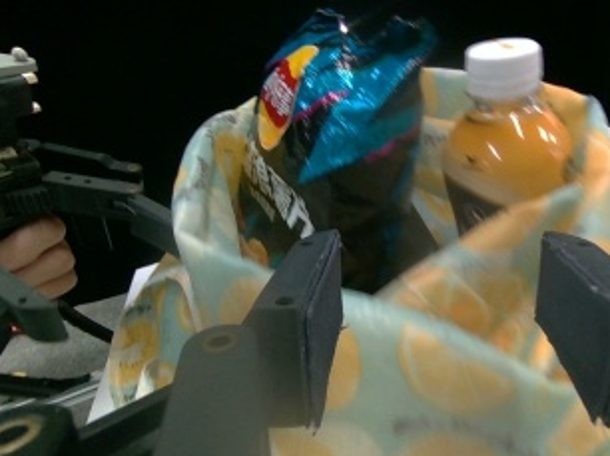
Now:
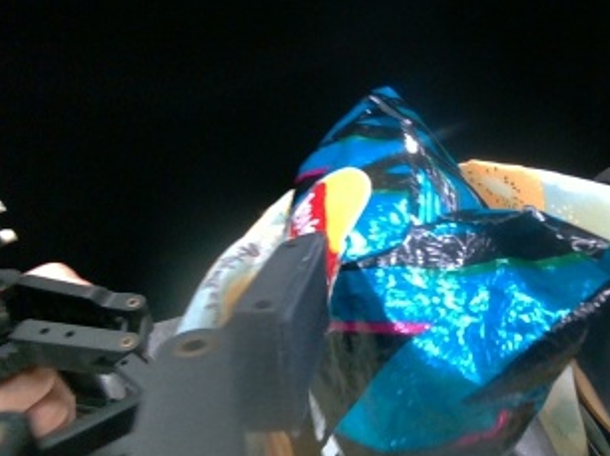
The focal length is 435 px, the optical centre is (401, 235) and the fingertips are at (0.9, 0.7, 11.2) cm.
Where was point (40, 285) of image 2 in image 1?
[59, 149]
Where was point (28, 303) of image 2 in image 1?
[51, 166]
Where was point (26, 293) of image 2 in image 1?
[48, 155]
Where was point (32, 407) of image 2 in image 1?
[50, 248]
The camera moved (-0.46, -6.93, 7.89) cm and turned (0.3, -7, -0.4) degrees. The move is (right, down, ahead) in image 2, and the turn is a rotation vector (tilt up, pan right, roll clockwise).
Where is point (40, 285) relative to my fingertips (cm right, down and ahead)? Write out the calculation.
In image 1: (59, 149)
Lens distortion: small
Corrected for the turn = (59, 149) rotated by (-0.3, 7, 0.4) degrees = (139, 156)
Disparity in y = 156 - 285 = -129 px
Pixels from centre = 156 - 235 = -79 px
Depth = (focal length × move down - pixels from centre × move ahead) / disparity = (435 × (-6.93) - (-79) × 7.89) / (-129) = (-3014.55 - (-623.31)) / (-129) = -2391.24 / (-129) = 18.5 cm
Right of the camera ≈ -15.6 cm
Down from the camera ≈ 2.2 cm
From the fingertips = (right, down, depth) - fingertips = (-15.6, 2.2, 18.5) - (0.9, 0.7, 11.2) = (-16.5, 1.5, 7.3) cm
Between the fingers? no
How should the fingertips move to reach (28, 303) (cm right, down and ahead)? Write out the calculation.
In image 1: (51, 166)
Lens distortion: small
Corrected for the turn = (51, 166) rotated by (-0.3, 7, 0.4) degrees = (132, 172)
Disparity in y = 172 - 303 = -131 px
Pixels from centre = 172 - 235 = -63 px
Depth = (focal length × move down - pixels from centre × move ahead) / disparity = (435 × (-6.93) - (-63) × 7.89) / (-131) = (-3014.55 - (-497.07)) / (-131) = -2517.48 / (-131) = 19.2 cm
Right of the camera ≈ -16.7 cm
Down from the camera ≈ 3.0 cm
From the fingertips = (right, down, depth) - fingertips = (-16.7, 3.0, 19.2) - (0.9, 0.7, 11.2) = (-17.6, 2.3, 8.0) cm
Between the fingers? no
